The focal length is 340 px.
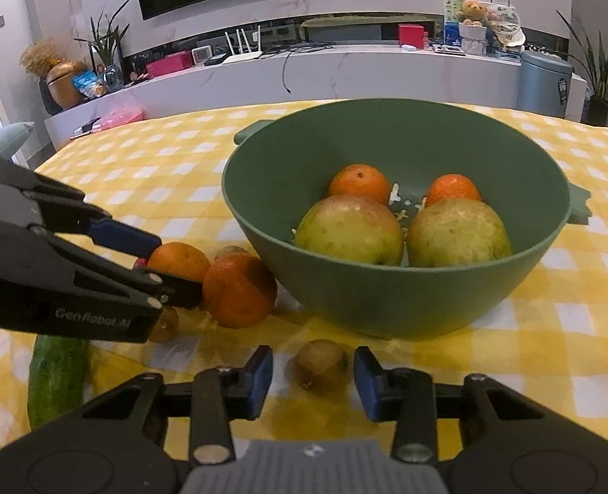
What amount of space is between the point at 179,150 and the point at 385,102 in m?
0.300

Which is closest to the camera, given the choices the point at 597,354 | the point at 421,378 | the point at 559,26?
the point at 421,378

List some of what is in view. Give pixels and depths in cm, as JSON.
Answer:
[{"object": "green bowl", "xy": [393, 298], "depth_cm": 13.1}, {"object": "small brown kiwi", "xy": [322, 363], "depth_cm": 15.9}]

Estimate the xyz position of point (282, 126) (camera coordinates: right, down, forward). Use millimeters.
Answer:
(-16, -88, 243)

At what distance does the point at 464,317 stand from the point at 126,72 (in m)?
2.495

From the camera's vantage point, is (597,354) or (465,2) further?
(465,2)

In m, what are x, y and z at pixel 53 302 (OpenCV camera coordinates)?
(-0.085, 0.017, 0.094)

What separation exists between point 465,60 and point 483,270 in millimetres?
1651

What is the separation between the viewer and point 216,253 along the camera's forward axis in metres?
0.262

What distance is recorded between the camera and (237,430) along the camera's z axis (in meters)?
0.156

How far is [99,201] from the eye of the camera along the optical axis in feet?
1.231

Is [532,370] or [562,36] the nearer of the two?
[532,370]

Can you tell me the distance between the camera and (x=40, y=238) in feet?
0.369

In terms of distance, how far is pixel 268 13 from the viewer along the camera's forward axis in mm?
1578

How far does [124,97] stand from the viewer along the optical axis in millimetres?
1788

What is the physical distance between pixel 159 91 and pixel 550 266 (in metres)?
2.054

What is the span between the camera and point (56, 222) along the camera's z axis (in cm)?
16.1

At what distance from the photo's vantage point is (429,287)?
12.1 cm
